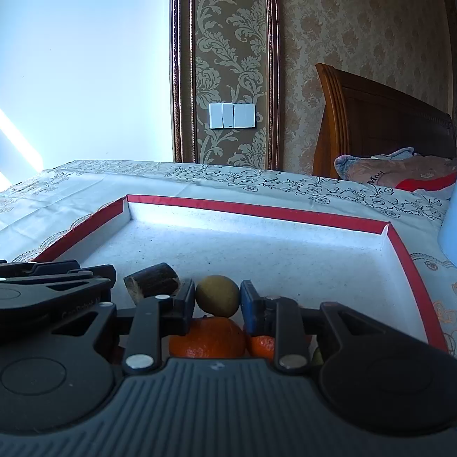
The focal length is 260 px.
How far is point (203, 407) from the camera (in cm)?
4.2
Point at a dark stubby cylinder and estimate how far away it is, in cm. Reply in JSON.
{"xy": [150, 283], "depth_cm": 17.3}
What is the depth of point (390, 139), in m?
1.108
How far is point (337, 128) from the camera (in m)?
0.943
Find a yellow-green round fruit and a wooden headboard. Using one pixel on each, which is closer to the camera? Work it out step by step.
Yellow-green round fruit: pixel (217, 295), depth: about 13.2 cm
Wooden headboard: pixel (383, 120), depth: about 106.1 cm
Compare the depths: 13.2 < 106.1
Closer: yellow-green round fruit
